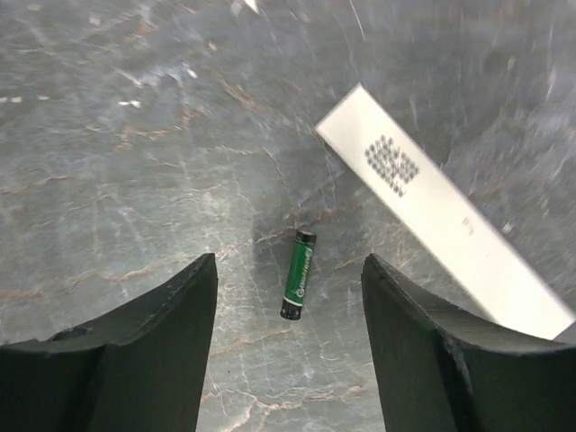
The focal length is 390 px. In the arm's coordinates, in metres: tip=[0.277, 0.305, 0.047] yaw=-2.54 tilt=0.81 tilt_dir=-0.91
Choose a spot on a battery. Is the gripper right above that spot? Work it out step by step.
Battery: at (305, 238)
Where the gripper would land: (295, 247)
Gap right in the image ≈ 0.005 m
Gap up in the image ≈ 0.004 m
Image right, in the arm's axes = (cos(yaw), sin(yaw)) = (cos(-2.54), sin(-2.54)) = (-0.824, -0.566)
Image up, in the arm's axes = (-sin(yaw), cos(yaw)) = (0.566, -0.824)
Move = gap right · image right + gap up · image up = 0.005 · (-0.824, -0.566) + 0.004 · (0.566, -0.824) = (-0.002, -0.006) m
Goal = tip + move = (0.277, 0.305) + (-0.002, -0.006) = (0.275, 0.299) m
Length of the move = √((-0.002)² + (-0.006)²) = 0.006 m
Lined up (within 0.02 m)? 0.006 < 0.02, so yes
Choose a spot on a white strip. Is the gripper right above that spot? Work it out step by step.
White strip: at (437, 213)
Where the gripper would land: (295, 247)
Gap right in the image ≈ 0.067 m
Gap up in the image ≈ 0.016 m
Image right, in the arm's axes = (cos(yaw), sin(yaw)) = (cos(-2.54), sin(-2.54)) = (-0.824, -0.566)
Image up, in the arm's axes = (-sin(yaw), cos(yaw)) = (0.566, -0.824)
Move = gap right · image right + gap up · image up = 0.067 · (-0.824, -0.566) + 0.016 · (0.566, -0.824) = (-0.046, -0.051) m
Goal = tip + move = (0.277, 0.305) + (-0.046, -0.051) = (0.231, 0.254) m
Length of the move = √((-0.046)² + (-0.051)²) = 0.069 m
Lined up (within 0.02 m)? 0.069 ≥ 0.02, so no
